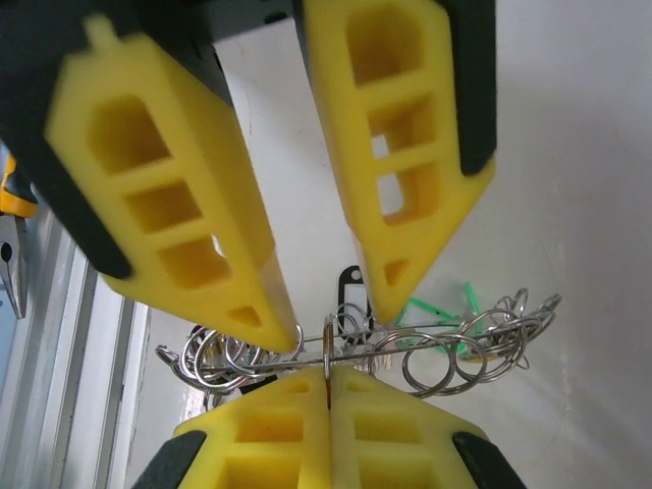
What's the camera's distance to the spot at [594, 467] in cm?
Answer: 22.7 cm.
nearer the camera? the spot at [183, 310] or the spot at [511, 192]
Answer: The spot at [183, 310].
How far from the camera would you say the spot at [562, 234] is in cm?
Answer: 25.2 cm.
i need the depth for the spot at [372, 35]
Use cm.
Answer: 6.0 cm.
